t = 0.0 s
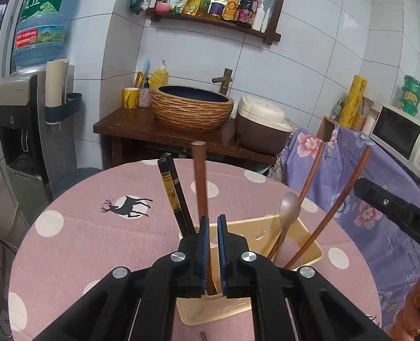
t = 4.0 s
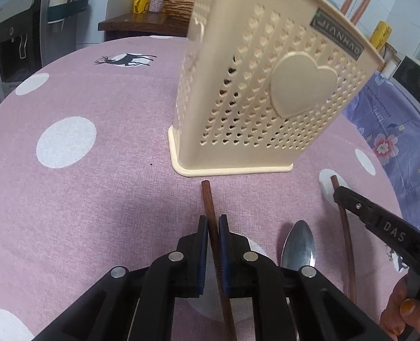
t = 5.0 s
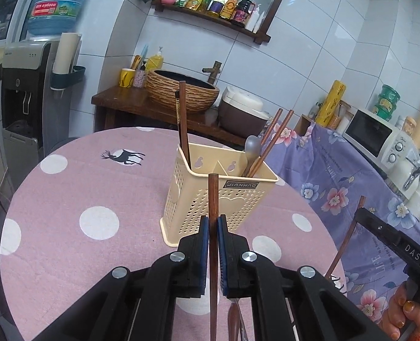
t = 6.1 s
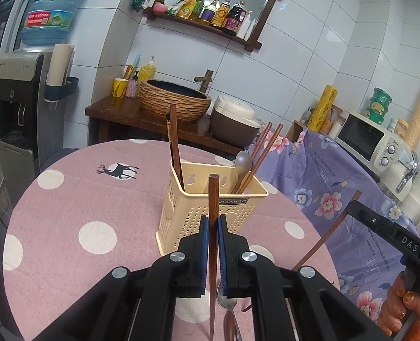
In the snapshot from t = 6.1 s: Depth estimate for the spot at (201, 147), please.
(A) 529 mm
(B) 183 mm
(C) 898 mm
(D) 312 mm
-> C
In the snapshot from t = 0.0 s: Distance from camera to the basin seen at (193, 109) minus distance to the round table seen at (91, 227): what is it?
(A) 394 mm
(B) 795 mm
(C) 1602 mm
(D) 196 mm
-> A
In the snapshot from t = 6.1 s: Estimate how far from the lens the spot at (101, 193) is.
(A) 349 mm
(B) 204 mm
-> A
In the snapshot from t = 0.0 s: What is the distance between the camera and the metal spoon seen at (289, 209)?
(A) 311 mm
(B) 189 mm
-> B
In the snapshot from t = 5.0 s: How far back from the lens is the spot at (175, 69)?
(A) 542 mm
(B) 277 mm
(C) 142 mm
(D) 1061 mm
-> D
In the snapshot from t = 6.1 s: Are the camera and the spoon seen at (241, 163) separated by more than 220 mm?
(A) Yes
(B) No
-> A
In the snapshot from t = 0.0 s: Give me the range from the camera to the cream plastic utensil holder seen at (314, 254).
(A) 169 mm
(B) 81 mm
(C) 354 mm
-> A
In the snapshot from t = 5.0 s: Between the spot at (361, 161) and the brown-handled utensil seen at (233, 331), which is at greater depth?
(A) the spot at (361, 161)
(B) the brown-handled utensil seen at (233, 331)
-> A
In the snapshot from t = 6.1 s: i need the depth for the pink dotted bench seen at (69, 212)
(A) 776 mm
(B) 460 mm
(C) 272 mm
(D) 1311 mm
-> C
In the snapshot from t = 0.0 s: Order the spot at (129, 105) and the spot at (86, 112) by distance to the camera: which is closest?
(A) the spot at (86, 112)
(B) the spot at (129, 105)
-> A
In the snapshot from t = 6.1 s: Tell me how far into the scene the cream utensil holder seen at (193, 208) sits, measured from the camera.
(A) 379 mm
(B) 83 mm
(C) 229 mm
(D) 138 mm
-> C
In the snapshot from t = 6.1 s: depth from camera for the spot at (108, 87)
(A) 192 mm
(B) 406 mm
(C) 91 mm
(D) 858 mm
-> D
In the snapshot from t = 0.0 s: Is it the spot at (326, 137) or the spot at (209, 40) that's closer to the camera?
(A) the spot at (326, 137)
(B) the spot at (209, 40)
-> B
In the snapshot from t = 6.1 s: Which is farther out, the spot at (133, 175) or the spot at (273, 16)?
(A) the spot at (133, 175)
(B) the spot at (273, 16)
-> B
